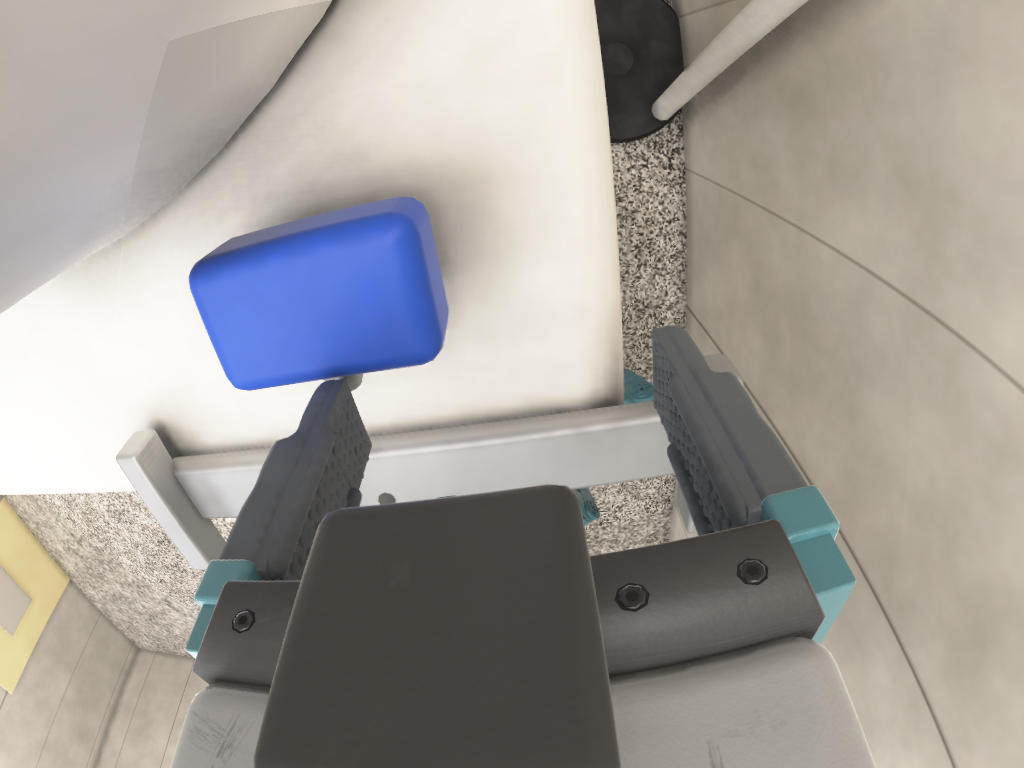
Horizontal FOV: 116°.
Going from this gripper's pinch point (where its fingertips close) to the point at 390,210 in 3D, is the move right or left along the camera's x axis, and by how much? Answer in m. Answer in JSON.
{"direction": "left", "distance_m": 0.031}

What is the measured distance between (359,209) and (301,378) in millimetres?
57

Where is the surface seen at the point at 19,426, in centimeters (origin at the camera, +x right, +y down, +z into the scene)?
(-33.4, 2.9, 22.8)

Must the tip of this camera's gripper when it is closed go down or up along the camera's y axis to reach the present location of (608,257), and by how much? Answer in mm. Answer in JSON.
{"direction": "up", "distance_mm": 53}

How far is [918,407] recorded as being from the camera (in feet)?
1.17

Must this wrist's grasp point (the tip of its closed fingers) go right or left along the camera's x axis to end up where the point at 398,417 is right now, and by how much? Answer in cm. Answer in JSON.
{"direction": "left", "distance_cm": 4.9}

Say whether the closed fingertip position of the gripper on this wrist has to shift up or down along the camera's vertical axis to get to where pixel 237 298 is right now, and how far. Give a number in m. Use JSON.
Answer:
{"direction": "up", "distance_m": 0.028}

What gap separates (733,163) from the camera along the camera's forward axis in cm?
67.2

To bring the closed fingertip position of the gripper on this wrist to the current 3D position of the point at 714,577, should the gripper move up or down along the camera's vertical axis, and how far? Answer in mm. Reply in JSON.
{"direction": "down", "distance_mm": 25}

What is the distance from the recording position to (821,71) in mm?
391

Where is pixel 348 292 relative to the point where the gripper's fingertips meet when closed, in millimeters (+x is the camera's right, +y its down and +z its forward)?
(-44, -28, -19)

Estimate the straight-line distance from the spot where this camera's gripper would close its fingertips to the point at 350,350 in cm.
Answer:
4.9

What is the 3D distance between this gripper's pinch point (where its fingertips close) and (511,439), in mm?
65

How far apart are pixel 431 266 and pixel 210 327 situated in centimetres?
7.5

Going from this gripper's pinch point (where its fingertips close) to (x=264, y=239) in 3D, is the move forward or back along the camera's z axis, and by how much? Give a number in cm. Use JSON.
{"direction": "back", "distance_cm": 2.1}

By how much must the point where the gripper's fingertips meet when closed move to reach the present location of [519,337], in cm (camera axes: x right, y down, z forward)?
(0.6, -2.1, 5.0)

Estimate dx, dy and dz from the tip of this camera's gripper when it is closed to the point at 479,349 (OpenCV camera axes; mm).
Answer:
(-11, -16, 53)

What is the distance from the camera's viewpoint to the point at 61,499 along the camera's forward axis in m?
1.38

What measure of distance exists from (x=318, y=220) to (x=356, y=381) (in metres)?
0.06

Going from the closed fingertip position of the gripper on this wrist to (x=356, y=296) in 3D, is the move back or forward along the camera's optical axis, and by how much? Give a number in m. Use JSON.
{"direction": "back", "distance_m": 0.018}
